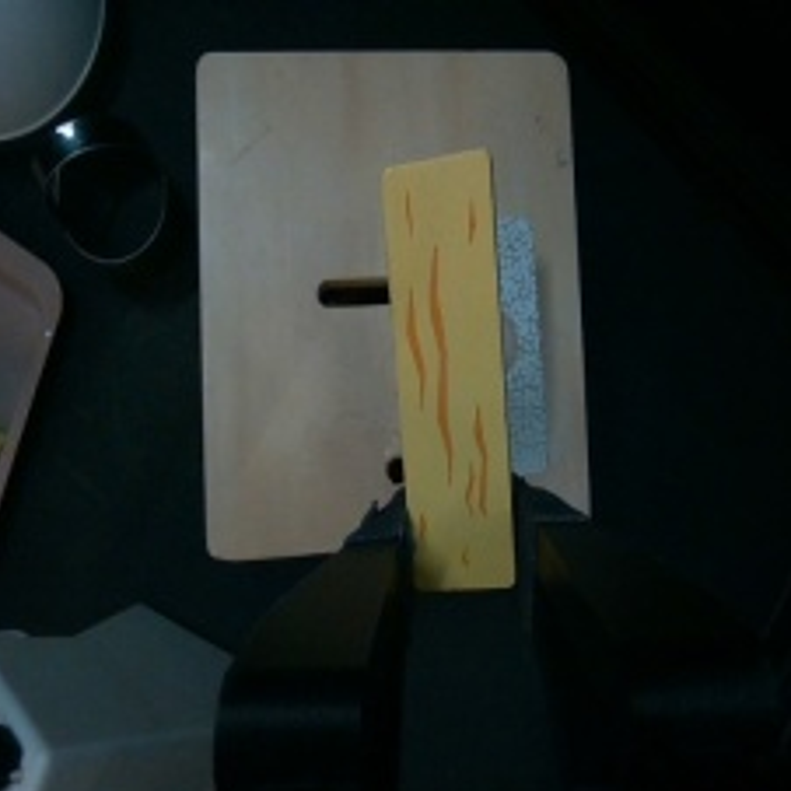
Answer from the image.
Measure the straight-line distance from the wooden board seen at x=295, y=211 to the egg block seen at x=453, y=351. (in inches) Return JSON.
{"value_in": 4.7}
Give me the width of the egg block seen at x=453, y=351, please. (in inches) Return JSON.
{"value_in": 0.9}
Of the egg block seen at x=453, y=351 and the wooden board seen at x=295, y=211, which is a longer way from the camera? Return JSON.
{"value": "wooden board"}
